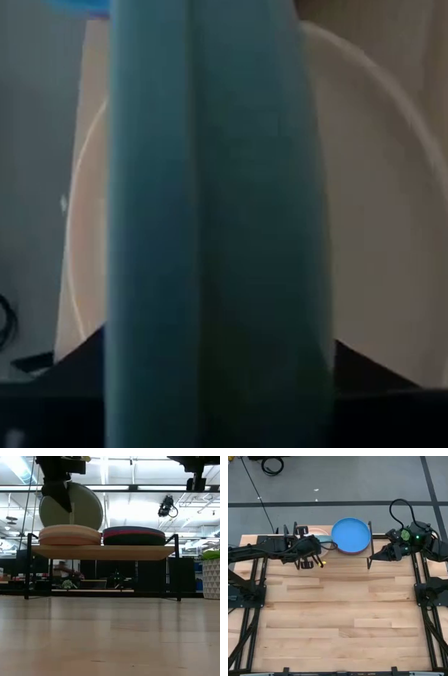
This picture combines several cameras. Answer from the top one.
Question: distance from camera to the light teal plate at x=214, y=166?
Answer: 0.061 metres.

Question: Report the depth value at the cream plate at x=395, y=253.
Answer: 0.326 metres.

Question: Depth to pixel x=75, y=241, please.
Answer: 0.289 metres.

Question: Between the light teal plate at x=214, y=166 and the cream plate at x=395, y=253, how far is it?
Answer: 0.289 metres.

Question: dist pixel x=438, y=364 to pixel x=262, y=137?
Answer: 0.296 metres.

